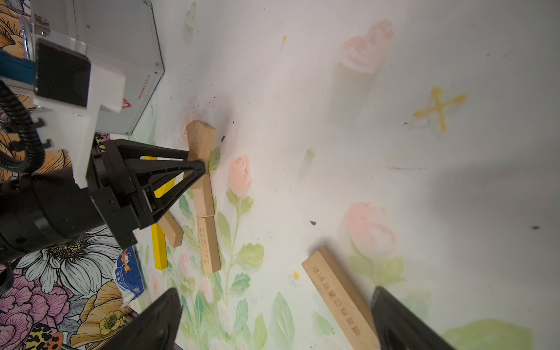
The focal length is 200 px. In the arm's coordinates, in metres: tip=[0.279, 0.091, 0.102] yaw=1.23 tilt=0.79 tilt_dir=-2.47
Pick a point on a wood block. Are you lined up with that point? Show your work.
Wood block: pixel (168, 224)
Going straight down, the gripper lands at: (349, 240)
Error right in the image ≈ -0.330 m
Error up in the image ≈ -0.046 m (as if seen from straight overhead; perspective puts the point's pixel above the landing spot)
Image right, in the arm's axes = (cos(yaw), sin(yaw)) = (cos(1.23), sin(1.23)) = (0.334, 0.942)
Image up, in the arm's axes = (-sin(yaw), cos(yaw)) = (-0.942, 0.334)
Move = error right × image right + error up × image up = -0.330 × (0.334, 0.942) + (-0.046) × (-0.942, 0.334) = (-0.067, -0.326) m
New position = tip + move = (0.279, 0.091) + (-0.067, -0.326) = (0.212, -0.235) m
Length of the move = √((-0.067)² + (-0.326)²) = 0.333 m
Lined up (within 0.02 m)? 0.333 ≥ 0.02, so no
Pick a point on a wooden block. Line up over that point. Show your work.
Wooden block: pixel (348, 308)
Going straight down, the gripper lands at: (349, 240)
Error right in the image ≈ 0.007 m
Error up in the image ≈ -0.046 m
Image right, in the arm's axes = (cos(yaw), sin(yaw)) = (cos(1.23), sin(1.23)) = (0.334, 0.942)
Image up, in the arm's axes = (-sin(yaw), cos(yaw)) = (-0.942, 0.334)
Move = error right × image right + error up × image up = 0.007 × (0.334, 0.942) + (-0.046) × (-0.942, 0.334) = (0.046, -0.009) m
New position = tip + move = (0.279, 0.091) + (0.046, -0.009) = (0.325, 0.082) m
Length of the move = √(0.046² + (-0.009)²) = 0.047 m
Already lined up (within 0.02 m)? 0.047 ≥ 0.02, so no
